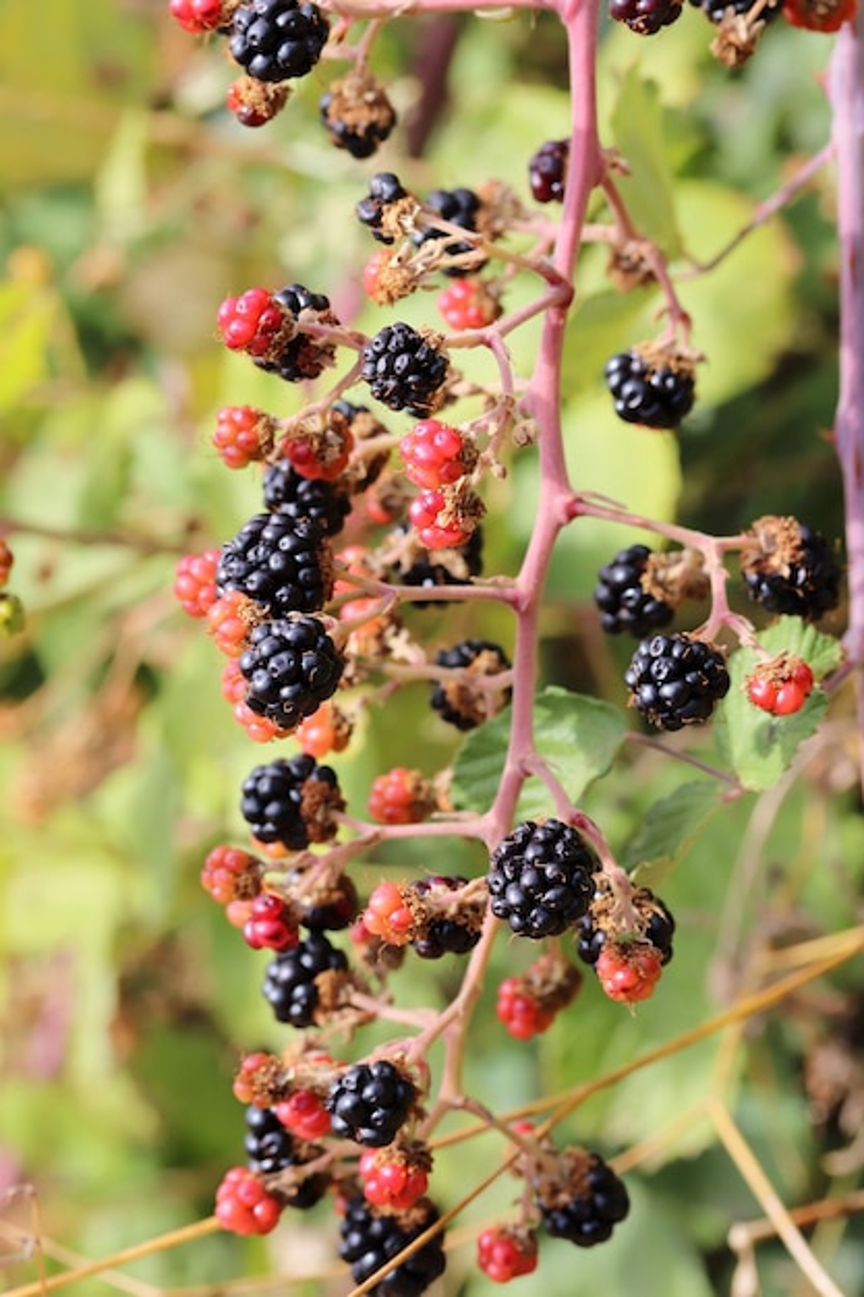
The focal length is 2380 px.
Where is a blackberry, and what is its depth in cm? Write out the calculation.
Location: (291, 670)
Endpoints: (276, 724), (305, 616)
Size in the image = √((305 − 276)² + (724 − 616)²) = 112 px
Real size ≈ 1.6 cm
Depth = focal length × real size ÷ size in the image = 2380 × 1.6 ÷ 112 = 34.0 cm
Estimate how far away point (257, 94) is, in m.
0.380
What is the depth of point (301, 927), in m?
0.383
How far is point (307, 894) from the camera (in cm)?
37.6
